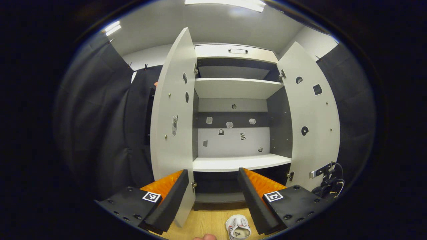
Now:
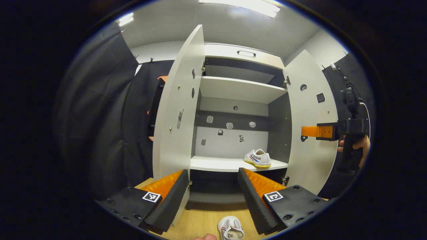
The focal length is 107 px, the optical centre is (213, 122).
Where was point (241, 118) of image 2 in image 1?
[240, 116]
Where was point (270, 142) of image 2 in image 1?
[272, 137]
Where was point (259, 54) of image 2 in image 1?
[251, 50]
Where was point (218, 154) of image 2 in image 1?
[221, 154]
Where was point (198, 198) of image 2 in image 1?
[205, 198]
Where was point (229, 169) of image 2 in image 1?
[232, 169]
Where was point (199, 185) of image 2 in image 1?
[204, 186]
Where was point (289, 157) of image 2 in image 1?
[291, 151]
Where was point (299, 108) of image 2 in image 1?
[297, 101]
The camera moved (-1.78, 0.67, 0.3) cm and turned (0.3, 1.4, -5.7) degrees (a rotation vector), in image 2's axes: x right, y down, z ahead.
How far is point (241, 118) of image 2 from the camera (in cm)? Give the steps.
Match in image 1: (240, 116)
Lens distortion: small
Corrected for the turn = (240, 116) rotated by (-0.3, -1.4, 5.7) degrees = (238, 119)
Shift in x = 238 - 241 = -3 px, too small to triangulate
Depth by eye: about 64.6 cm
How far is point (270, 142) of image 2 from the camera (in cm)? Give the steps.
Match in image 1: (272, 137)
Lens distortion: too large to triangulate
Depth by eye: about 60.2 cm
